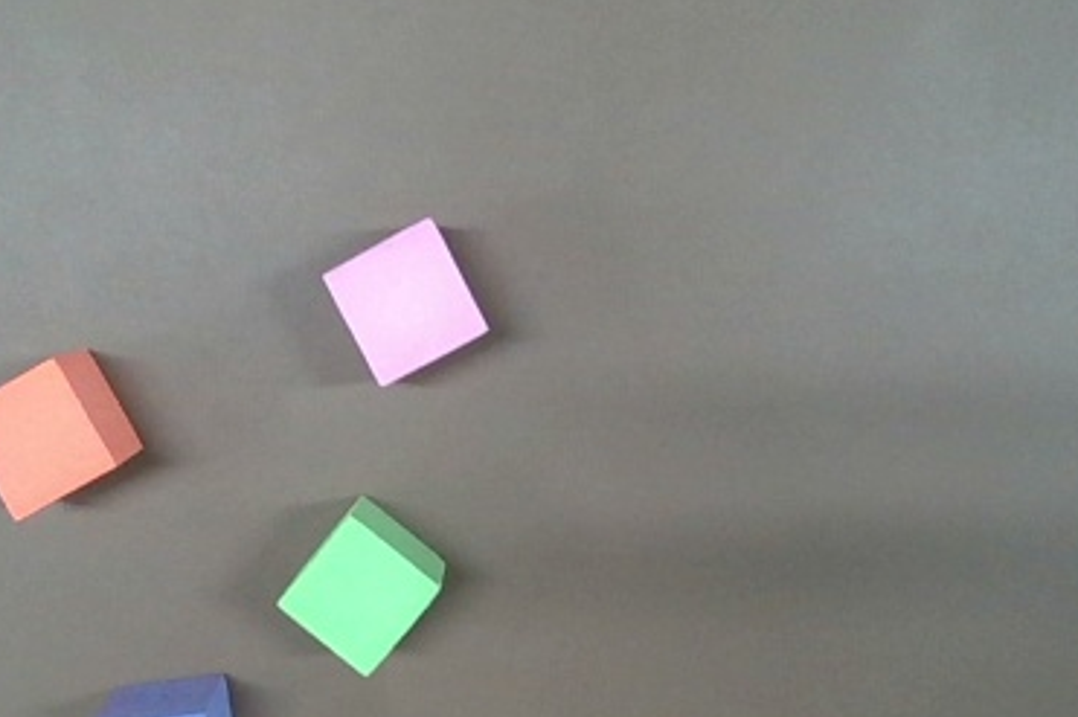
Question: If the orange block at x=53, y=431 were nudged slightly to the right from the camera's view, would the orange block at x=53, y=431 and the green block at x=370, y=582 end up closer together or further apart?
Answer: closer together

Question: In a horizontally flipped copy of this photo, is the orange block at x=53, y=431 to the right or left of the pink block at x=402, y=291?
Answer: right

